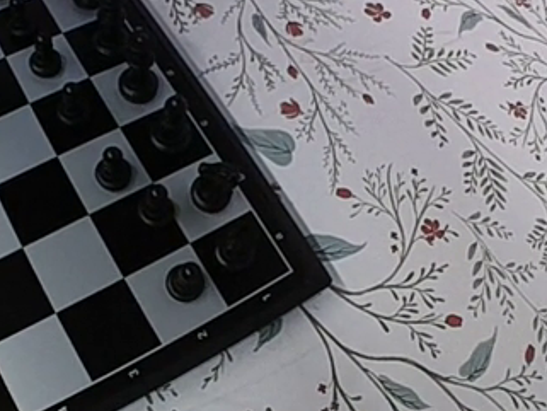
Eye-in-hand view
Input: How far from point (152, 53) is point (501, 266) (metres)?
Output: 0.212m
Input: which is nearer, point (305, 381) or point (518, 69)
Output: Point (305, 381)
Input: I want to know how far point (178, 290) is from the camera. I need it in metres.
Output: 0.228m
Input: Along the viewing direction, how far away is point (152, 53) (metres)?
Output: 0.273m
Input: Which one is closer up, point (31, 236) or point (501, 266)?
Output: Point (31, 236)
Input: Camera distance of point (302, 77) (metres)?
Output: 0.311m
Input: Distance, point (31, 236) to point (302, 77) (metres)?
Output: 0.166m
